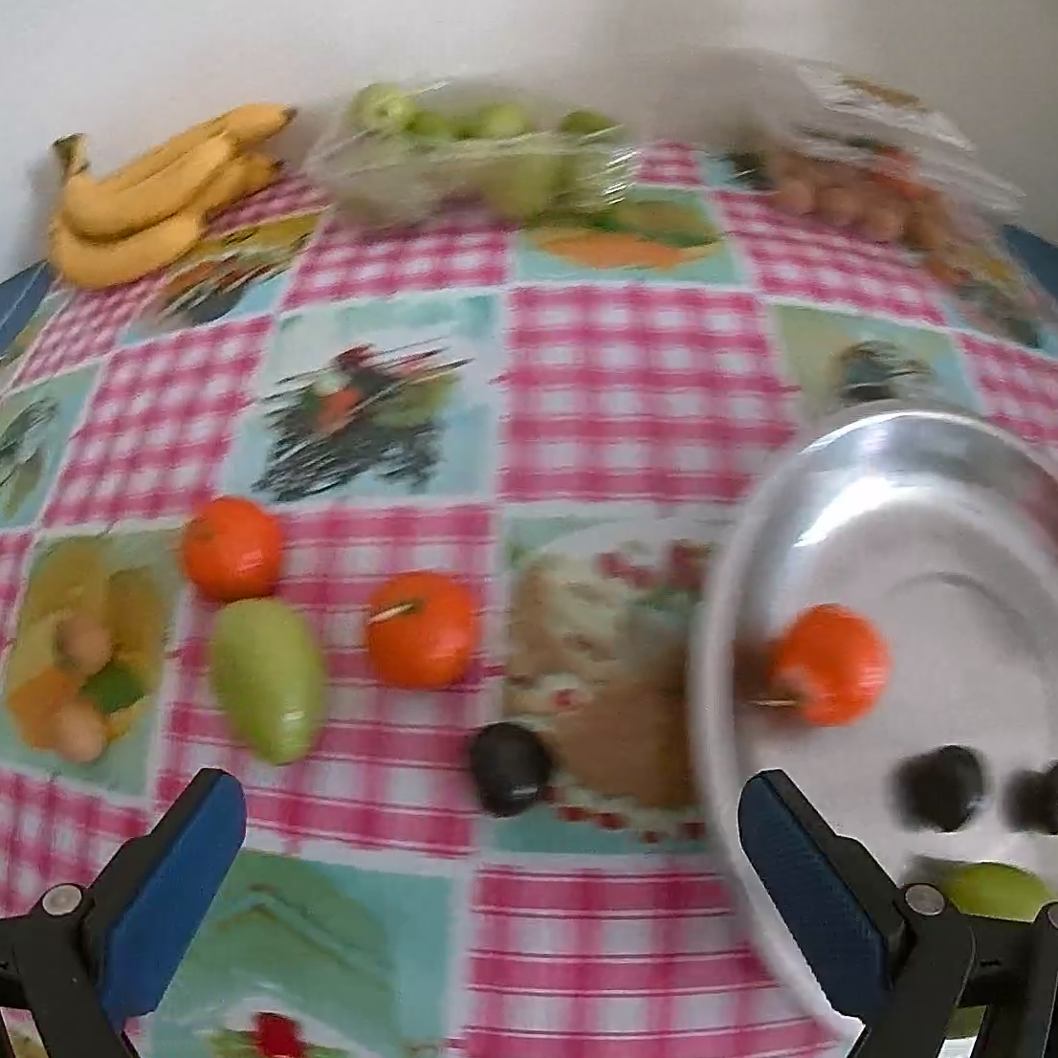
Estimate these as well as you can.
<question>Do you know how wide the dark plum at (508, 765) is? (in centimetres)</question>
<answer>Best guess: 2.3 cm.</answer>
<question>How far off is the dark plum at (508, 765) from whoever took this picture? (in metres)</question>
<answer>Estimated at 0.156 m.</answer>
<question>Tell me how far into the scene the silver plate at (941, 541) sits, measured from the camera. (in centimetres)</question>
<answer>Roughly 17.9 cm from the viewpoint.</answer>
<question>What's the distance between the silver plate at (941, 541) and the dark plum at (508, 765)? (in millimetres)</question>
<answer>Approximately 187 mm.</answer>
